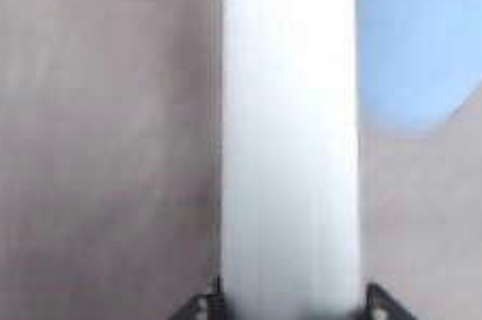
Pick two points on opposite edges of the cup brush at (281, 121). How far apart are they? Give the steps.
Real size ≈ 1.7 cm
Endpoints: (222, 121), (357, 121)
Apparent size = 357 - 222 = 135 px
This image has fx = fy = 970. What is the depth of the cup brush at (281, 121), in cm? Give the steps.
Distance from the camera = focal length · real size / apparent size = 970 · 1.7 / 135 = 12.2 cm
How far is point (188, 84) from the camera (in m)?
0.395
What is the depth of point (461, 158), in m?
0.395
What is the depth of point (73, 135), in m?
0.373
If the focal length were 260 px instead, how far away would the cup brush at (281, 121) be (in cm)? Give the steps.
Distance from the camera = focal length · real size / apparent size = 260 · 1.7 / 135 = 3.3 cm
